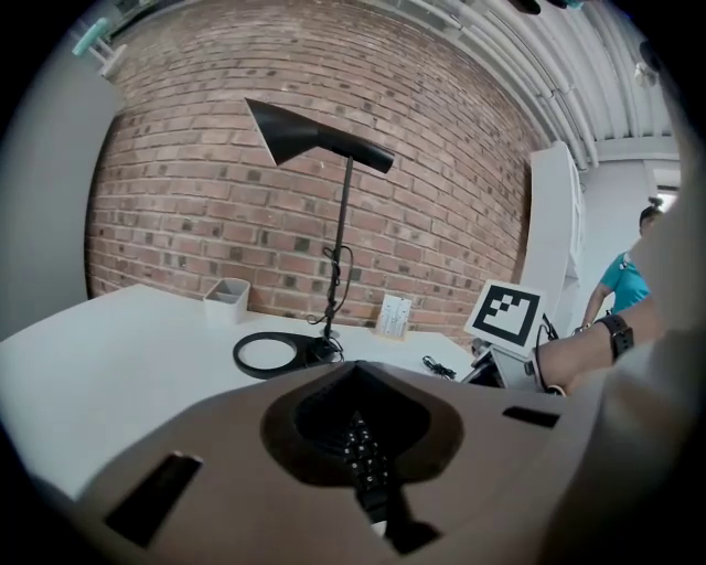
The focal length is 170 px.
Operator: I'd like to know which is nearer the camera: pixel 287,377 or pixel 499,203. Answer in JSON.
Robot: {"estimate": "pixel 287,377"}
Operator: How far does the camera sit from pixel 289,220 in mm? Answer in JSON.
Robot: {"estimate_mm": 452}
Operator: Depth of pixel 490,266 from the viewer in mm? Answer in JSON.
Robot: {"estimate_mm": 701}
Operator: In this photo, does pixel 367,312 lie less than 1000 millimeters from the point the shot was taken from? Answer in JSON.
Robot: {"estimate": true}
Operator: How much extra depth does pixel 371,318 have over pixel 392,373 in mm? Answer in JSON.
Robot: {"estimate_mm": 501}
Operator: how far pixel 490,266 from pixel 392,373
(Unit: mm) Answer in JSON.
Robot: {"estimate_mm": 918}
Operator: How far do you reckon pixel 371,318 is from pixel 287,377 in mm? Answer in JSON.
Robot: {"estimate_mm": 524}
Operator: Checking: how far is pixel 367,312 from pixel 289,220 in mm? Answer in JSON.
Robot: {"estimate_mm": 395}
